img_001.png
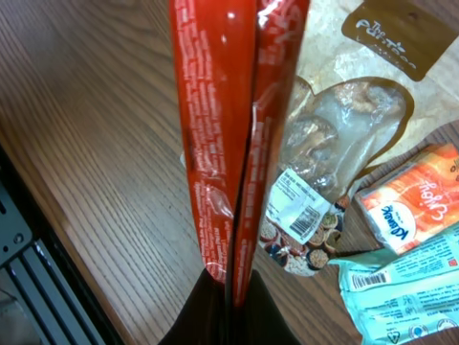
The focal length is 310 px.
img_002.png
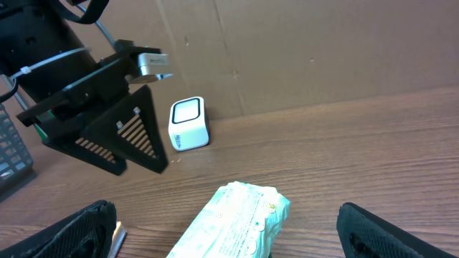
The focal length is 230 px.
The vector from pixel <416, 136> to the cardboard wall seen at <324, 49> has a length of 25.7 cm.
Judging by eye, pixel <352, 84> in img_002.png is 54.5 cm from the camera.
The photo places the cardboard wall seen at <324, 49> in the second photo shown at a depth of 52.6 cm.
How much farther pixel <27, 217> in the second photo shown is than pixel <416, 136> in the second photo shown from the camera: 9.1 cm.
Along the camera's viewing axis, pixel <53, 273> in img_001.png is 30.8 cm out.
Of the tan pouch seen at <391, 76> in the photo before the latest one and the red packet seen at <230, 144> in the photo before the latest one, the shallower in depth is the red packet.
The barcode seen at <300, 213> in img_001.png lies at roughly 23.4 cm from the camera.
